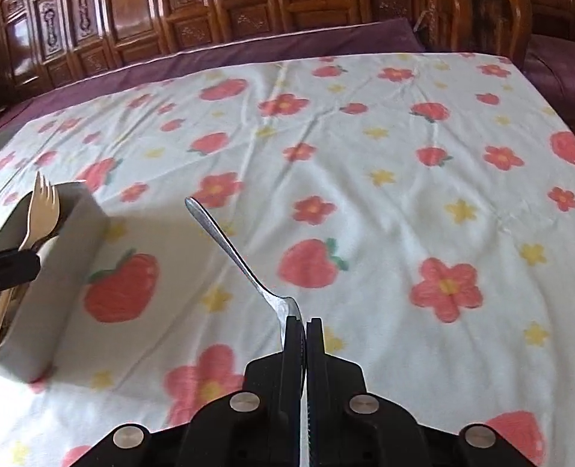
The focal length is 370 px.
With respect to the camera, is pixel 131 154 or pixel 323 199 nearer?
pixel 323 199

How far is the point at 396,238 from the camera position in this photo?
0.953 ft

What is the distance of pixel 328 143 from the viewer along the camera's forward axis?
0.40 m

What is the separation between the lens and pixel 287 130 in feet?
1.42

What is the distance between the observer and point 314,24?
3.576 ft

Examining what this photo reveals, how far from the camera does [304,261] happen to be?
29.1 centimetres

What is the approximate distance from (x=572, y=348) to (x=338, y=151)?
0.964 feet

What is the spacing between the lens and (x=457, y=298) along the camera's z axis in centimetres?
24.2

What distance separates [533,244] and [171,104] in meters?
0.55

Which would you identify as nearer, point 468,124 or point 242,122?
point 468,124

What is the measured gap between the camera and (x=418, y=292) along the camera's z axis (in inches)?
9.93

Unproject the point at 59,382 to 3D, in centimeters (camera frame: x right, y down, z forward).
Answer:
(-18.9, 12.2, 24.6)

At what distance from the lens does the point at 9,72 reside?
1.36 metres

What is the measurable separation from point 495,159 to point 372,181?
0.456ft

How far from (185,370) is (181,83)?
54.4cm

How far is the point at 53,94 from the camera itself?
4.162ft

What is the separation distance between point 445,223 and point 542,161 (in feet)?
0.53

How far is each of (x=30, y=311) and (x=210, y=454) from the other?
26.6 cm

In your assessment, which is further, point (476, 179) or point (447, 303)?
point (476, 179)

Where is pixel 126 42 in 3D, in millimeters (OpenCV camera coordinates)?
(-642, -752, 1222)

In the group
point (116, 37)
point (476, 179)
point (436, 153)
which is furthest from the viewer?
point (116, 37)

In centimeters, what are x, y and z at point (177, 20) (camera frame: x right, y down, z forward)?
(-40.6, -77.6, 114.8)

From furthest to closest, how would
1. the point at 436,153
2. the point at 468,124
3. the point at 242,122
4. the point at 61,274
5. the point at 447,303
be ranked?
the point at 242,122 > the point at 468,124 > the point at 436,153 > the point at 61,274 > the point at 447,303
